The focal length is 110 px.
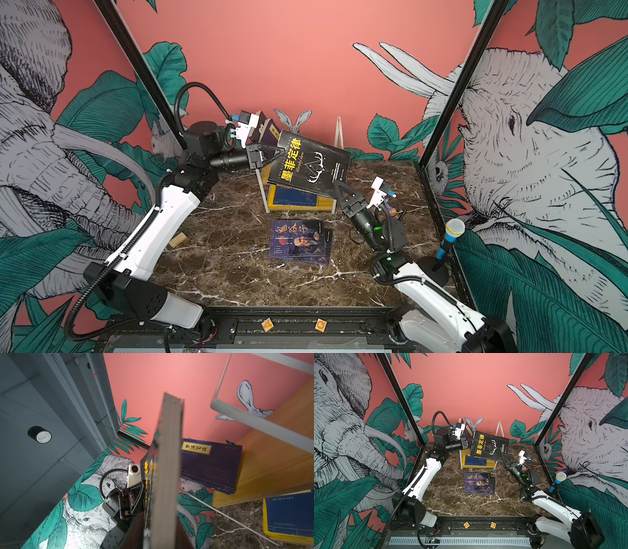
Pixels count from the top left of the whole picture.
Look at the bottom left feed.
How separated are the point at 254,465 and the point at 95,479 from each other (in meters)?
0.860

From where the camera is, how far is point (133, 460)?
2.913 ft

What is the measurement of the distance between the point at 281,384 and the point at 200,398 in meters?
0.240

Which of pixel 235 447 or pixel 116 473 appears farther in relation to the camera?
pixel 116 473

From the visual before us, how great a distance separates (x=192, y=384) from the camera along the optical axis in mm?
461

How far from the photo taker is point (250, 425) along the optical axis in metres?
0.117

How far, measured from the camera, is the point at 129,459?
885 mm

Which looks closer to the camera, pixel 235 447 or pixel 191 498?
pixel 235 447

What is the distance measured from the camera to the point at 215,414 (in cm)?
50.6

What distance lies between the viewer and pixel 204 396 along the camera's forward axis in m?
0.473

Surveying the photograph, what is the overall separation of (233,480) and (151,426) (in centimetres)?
61.1

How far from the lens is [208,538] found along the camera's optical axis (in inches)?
26.95

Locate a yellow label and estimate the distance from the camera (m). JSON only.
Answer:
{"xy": [196, 448], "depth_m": 0.356}

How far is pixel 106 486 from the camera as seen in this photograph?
2.516 feet

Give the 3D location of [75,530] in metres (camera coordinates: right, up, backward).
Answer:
(-0.473, -0.426, -0.649)

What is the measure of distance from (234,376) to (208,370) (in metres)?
0.092

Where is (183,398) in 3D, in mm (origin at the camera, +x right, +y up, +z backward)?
(132, 246, -524)

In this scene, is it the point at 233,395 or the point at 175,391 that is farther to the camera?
the point at 175,391
